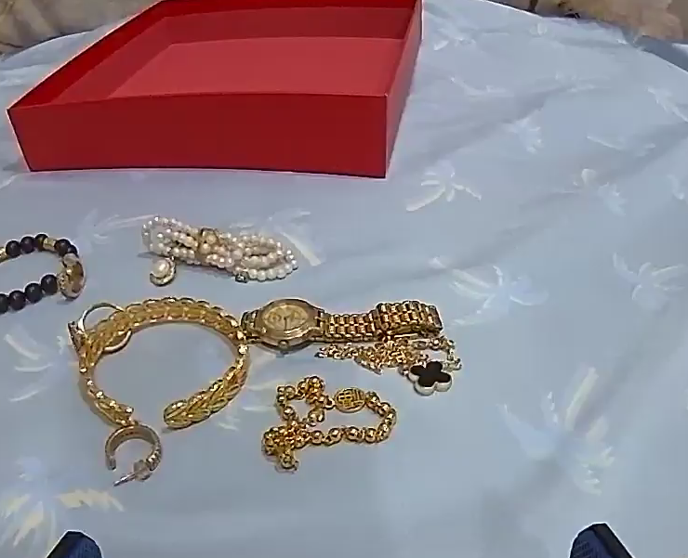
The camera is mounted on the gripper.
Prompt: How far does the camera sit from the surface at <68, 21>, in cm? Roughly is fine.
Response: 60 centimetres

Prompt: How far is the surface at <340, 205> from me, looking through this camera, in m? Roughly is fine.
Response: 0.28 metres

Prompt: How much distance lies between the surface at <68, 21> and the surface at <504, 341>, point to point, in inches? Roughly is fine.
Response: 26 inches

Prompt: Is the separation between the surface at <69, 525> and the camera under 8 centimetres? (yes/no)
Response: no

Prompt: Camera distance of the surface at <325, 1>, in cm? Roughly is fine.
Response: 47 centimetres

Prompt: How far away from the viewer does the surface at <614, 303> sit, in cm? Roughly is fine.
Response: 22 centimetres

